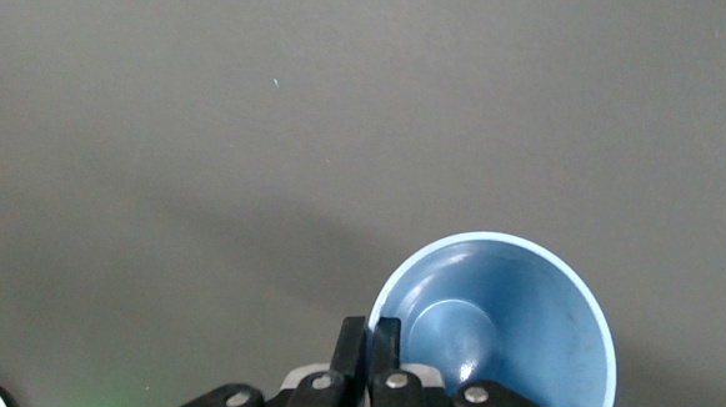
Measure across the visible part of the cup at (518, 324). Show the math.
Physical span ≈ 7.4 cm
Edges: (385, 283), (615, 355)
Span in pixels = √((615 − 385)² + (355 − 283)²) = 241 px
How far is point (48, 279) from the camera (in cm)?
55.3
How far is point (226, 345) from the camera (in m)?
0.475
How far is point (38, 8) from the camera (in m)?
0.557
